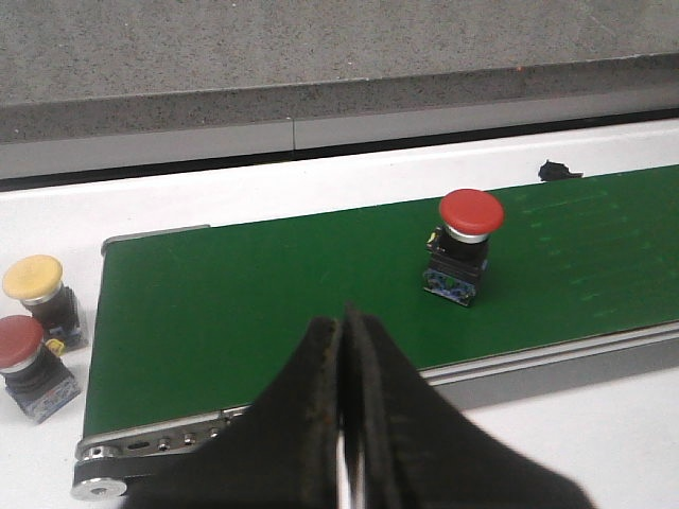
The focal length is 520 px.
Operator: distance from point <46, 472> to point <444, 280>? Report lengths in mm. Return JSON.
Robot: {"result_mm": 286}
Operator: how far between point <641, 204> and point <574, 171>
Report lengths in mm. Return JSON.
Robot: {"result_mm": 149}
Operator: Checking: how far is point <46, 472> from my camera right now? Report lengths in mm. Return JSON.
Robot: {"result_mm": 336}
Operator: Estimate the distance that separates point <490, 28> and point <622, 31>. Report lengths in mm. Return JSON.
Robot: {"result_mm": 151}
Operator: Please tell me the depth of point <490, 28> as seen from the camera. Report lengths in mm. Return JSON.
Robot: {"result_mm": 591}
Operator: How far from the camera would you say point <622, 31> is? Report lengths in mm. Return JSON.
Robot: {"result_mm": 596}
